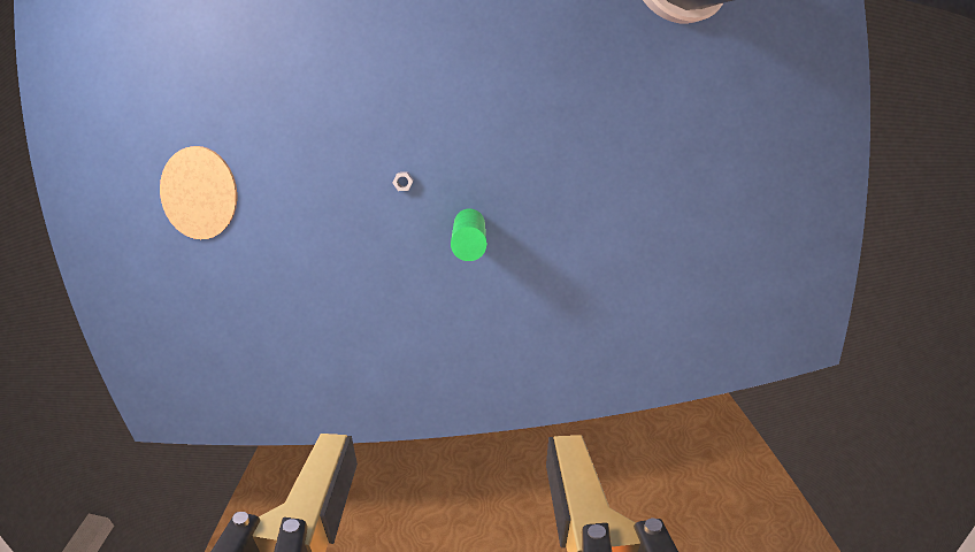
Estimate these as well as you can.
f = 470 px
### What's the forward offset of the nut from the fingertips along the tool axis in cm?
around 30.0 cm

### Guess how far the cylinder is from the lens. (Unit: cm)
around 37.2 cm

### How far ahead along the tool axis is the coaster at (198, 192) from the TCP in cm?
around 30.1 cm

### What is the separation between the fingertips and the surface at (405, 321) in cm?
around 33.1 cm

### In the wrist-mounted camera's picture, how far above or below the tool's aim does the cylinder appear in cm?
up 0.8 cm

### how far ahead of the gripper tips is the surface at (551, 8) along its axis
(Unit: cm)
around 30.4 cm

